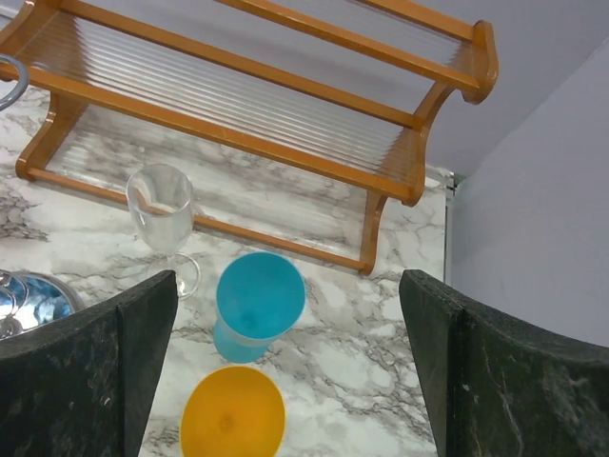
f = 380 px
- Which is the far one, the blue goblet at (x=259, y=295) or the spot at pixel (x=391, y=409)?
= spot at pixel (x=391, y=409)
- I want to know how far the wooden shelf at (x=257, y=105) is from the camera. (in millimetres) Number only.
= 550
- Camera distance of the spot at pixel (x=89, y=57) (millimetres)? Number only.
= 502
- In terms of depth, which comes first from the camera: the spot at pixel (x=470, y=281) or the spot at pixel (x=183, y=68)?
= spot at pixel (x=183, y=68)
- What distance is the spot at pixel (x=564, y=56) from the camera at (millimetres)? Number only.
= 507
